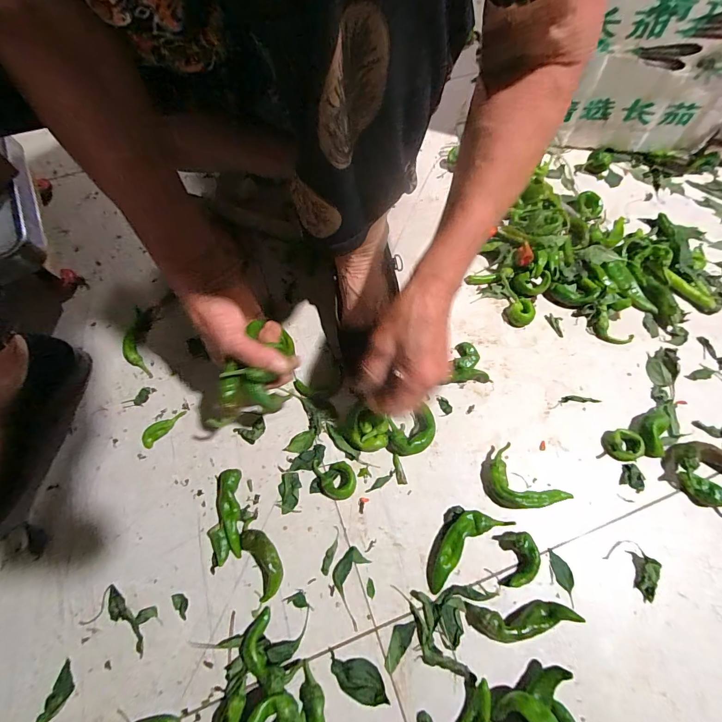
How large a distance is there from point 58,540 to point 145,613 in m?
0.135

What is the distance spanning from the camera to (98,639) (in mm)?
363

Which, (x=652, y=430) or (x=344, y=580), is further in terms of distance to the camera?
(x=652, y=430)

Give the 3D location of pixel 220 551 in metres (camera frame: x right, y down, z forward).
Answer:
(-0.148, 0.201, 0.381)

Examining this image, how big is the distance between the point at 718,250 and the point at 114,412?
87.6cm

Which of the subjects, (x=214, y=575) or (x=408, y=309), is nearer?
(x=408, y=309)

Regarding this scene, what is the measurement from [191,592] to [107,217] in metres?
0.570

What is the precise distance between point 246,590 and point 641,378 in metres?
0.521

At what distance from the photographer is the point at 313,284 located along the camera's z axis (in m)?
0.517

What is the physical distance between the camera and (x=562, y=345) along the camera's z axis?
0.474 metres

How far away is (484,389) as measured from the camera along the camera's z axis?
1.487 feet

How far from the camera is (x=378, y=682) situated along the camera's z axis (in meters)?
0.334

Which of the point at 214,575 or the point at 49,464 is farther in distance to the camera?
the point at 49,464

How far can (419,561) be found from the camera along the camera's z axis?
0.376 m

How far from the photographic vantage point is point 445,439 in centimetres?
42.9

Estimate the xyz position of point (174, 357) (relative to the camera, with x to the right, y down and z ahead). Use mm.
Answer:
(-248, -5, 481)

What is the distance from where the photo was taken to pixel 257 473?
0.420 meters

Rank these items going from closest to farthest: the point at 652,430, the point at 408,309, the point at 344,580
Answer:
the point at 408,309, the point at 344,580, the point at 652,430

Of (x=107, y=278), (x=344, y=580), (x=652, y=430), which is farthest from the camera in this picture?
(x=107, y=278)

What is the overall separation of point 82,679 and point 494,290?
63.3 centimetres

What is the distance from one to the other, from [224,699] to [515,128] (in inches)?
22.07

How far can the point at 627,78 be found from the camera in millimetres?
531

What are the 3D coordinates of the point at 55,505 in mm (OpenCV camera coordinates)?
(-353, 167, 419)
